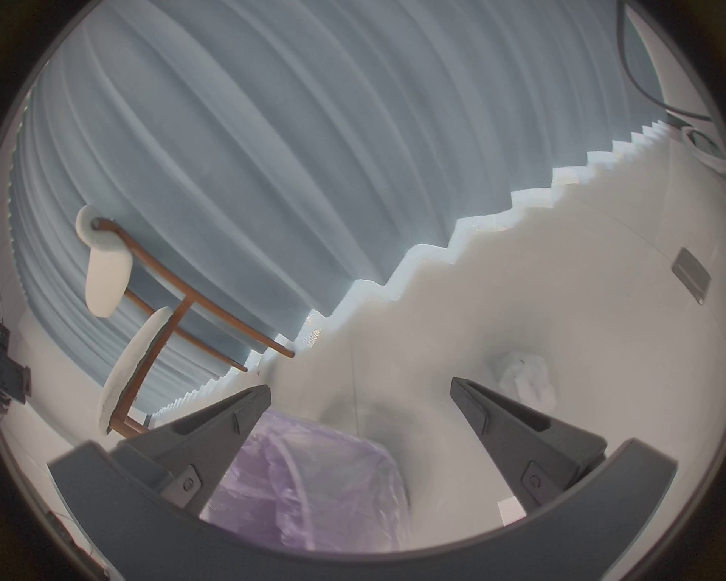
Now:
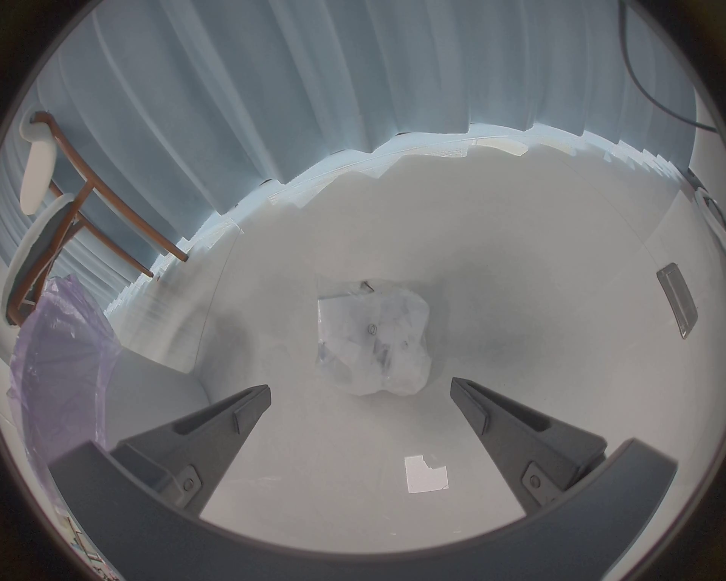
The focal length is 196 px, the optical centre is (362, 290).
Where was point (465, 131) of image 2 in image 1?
[508, 206]
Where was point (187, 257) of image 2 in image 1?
[294, 353]
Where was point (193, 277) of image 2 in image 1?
[317, 374]
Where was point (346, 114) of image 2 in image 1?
[420, 220]
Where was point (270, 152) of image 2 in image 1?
[369, 262]
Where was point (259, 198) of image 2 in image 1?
[355, 296]
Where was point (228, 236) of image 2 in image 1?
[342, 334]
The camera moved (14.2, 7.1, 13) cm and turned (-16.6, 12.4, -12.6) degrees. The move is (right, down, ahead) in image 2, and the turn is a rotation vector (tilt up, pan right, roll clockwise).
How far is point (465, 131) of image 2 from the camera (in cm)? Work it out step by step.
Match in image 1: (508, 206)
Lens distortion: too large to triangulate
Depth by eye ≈ 32.5 cm
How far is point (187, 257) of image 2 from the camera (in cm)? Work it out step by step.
Match in image 1: (294, 353)
Lens distortion: too large to triangulate
Depth by eye ≈ 46.5 cm
